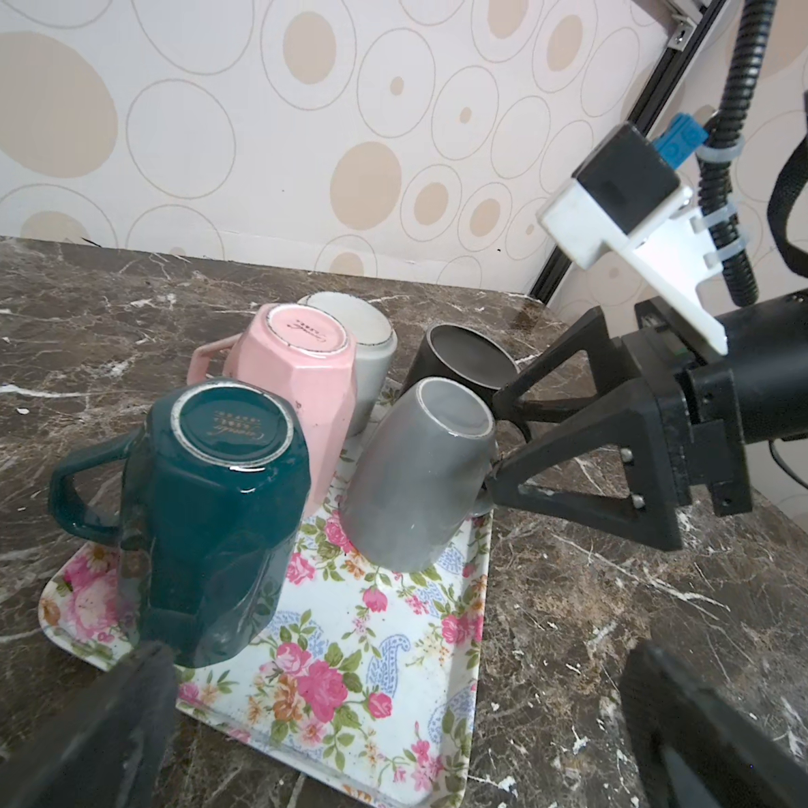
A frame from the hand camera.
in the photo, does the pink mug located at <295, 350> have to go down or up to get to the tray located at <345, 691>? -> down
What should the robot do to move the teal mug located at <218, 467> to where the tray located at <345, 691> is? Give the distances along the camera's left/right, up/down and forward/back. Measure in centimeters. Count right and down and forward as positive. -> (3.8, 11.6, 6.9)
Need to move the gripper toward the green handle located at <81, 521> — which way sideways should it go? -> left
